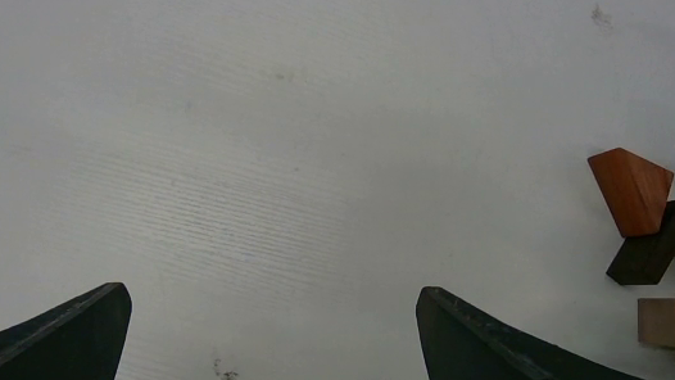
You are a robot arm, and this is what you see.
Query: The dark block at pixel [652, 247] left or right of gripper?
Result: Right
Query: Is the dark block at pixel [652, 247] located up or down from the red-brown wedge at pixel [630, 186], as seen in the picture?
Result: Down
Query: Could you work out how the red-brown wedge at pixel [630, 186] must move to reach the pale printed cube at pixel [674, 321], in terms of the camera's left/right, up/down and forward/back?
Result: 22 mm right, 84 mm down, 7 mm back
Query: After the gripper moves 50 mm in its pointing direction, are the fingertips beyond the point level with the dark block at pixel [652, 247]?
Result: No
